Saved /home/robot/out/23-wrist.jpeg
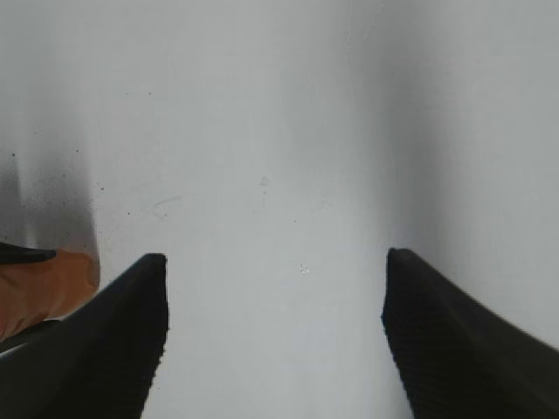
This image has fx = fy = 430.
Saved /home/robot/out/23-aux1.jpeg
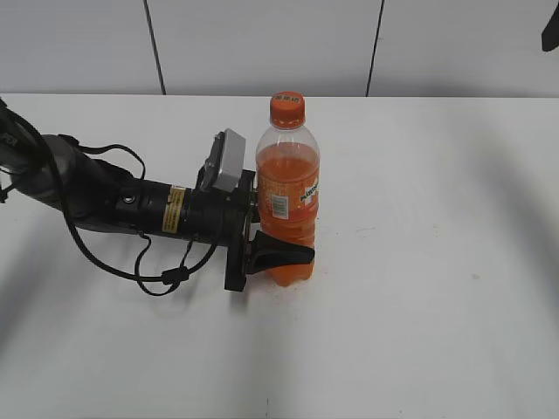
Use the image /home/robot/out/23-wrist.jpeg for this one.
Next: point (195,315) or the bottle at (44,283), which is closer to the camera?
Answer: the bottle at (44,283)
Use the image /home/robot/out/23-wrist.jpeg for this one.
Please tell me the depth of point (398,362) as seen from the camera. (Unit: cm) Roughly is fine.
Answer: about 11 cm
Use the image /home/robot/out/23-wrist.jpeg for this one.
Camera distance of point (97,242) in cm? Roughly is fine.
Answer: about 43 cm
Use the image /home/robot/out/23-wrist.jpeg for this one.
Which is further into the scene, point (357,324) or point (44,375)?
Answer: point (357,324)
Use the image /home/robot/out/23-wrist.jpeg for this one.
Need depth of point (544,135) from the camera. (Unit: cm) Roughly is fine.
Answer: about 35 cm
